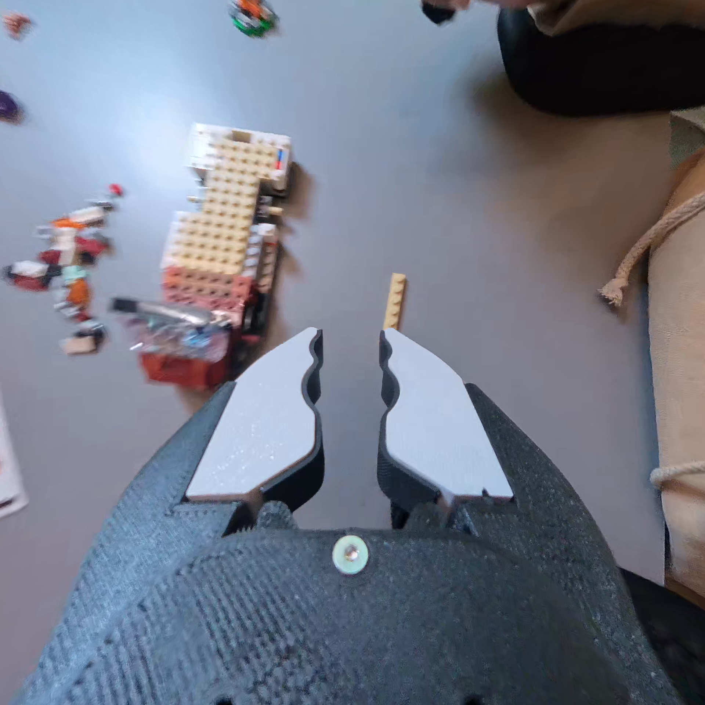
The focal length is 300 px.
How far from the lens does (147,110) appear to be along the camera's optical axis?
8.81 inches

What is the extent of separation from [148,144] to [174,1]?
0.425 ft

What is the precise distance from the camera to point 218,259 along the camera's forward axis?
188mm

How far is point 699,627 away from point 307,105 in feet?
1.386

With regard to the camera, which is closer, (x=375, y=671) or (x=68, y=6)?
(x=375, y=671)

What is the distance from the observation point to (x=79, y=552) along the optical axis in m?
0.180

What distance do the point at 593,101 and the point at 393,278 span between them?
0.690 feet

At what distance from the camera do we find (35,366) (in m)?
0.195

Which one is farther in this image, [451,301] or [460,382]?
[451,301]

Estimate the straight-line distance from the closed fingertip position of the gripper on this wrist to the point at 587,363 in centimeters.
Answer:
17.8

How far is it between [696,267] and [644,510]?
0.508 ft

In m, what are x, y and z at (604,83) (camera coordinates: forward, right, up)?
(0.221, 0.188, 0.201)

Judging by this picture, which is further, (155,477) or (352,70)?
(352,70)

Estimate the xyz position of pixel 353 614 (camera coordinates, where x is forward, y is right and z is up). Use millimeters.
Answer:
(43, 0, -38)

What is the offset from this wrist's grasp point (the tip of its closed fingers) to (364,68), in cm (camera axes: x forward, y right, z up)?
(9.1, 1.0, 21.7)

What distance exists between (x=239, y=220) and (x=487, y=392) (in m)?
0.202

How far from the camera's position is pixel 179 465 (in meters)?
0.068

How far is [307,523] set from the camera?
0.187 metres

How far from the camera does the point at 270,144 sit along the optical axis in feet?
0.663

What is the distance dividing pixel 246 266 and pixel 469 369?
165mm

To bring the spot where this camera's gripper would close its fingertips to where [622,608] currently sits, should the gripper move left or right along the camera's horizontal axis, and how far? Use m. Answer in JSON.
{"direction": "right", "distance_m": 0.044}

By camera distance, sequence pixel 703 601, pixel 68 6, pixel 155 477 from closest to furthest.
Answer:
pixel 155 477 < pixel 703 601 < pixel 68 6

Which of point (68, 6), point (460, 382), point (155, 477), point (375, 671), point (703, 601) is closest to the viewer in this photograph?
point (375, 671)

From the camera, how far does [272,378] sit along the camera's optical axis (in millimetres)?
96

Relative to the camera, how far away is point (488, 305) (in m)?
0.212

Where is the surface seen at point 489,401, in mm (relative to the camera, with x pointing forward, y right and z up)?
(88, 41, -15)

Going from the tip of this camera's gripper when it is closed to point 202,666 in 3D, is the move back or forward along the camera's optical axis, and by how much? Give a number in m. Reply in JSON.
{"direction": "back", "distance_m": 0.105}
